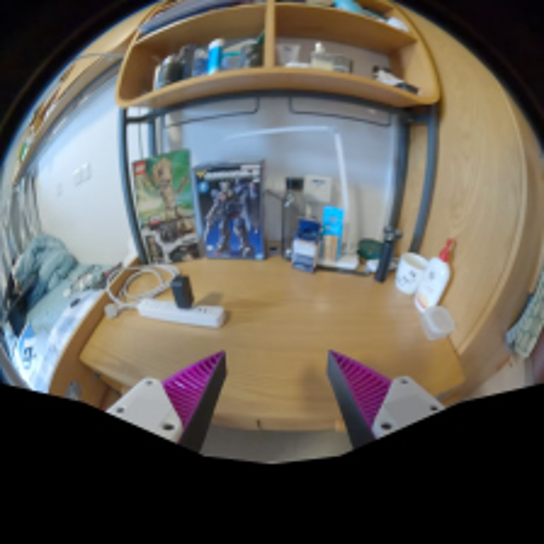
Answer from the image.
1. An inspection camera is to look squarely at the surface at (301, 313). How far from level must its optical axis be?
90°
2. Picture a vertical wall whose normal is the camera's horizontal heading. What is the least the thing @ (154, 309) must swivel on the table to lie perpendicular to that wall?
85°
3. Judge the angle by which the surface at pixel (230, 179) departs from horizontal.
87°
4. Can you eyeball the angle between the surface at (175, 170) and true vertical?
6°
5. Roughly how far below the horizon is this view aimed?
34°
